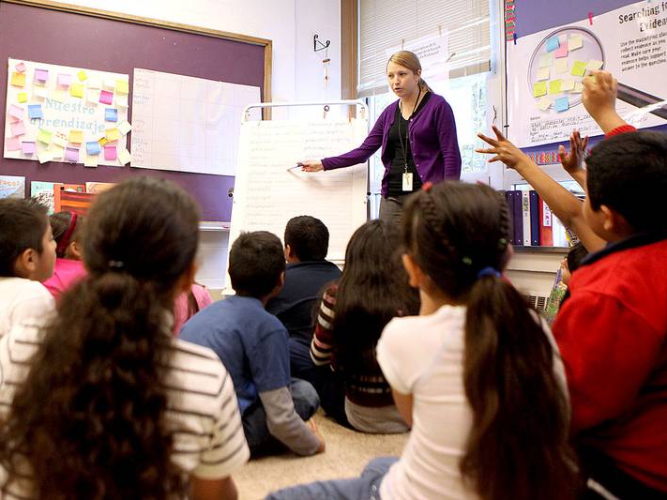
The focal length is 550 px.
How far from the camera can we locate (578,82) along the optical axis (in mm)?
2924

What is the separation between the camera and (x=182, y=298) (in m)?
2.07

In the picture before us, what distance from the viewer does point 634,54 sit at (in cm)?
268

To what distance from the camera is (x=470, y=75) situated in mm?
3529

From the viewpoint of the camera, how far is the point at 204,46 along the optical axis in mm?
3892

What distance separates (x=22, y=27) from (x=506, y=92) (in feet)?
9.90

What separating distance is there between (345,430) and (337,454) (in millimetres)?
253

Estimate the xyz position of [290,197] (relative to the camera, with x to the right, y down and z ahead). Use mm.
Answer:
(-257, -313, 3243)

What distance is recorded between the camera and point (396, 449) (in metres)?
1.80

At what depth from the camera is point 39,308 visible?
4.01 feet

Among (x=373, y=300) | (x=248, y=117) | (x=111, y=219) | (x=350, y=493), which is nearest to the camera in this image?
(x=111, y=219)

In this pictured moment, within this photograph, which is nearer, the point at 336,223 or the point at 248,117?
the point at 336,223

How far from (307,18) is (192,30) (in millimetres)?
927

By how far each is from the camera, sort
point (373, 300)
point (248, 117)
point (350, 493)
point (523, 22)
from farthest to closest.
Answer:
point (248, 117)
point (523, 22)
point (373, 300)
point (350, 493)

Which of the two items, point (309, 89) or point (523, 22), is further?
point (309, 89)

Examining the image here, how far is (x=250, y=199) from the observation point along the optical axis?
330 centimetres

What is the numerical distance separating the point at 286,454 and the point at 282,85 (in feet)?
10.2

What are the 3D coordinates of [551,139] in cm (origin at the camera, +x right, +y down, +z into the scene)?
(121, -62, 303)

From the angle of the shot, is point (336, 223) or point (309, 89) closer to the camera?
point (336, 223)

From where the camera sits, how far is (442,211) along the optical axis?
2.97 feet

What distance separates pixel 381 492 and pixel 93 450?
49 centimetres

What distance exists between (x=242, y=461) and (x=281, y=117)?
3.55m

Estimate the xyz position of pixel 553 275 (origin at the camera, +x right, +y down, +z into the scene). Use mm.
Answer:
(1217, 140, 3027)
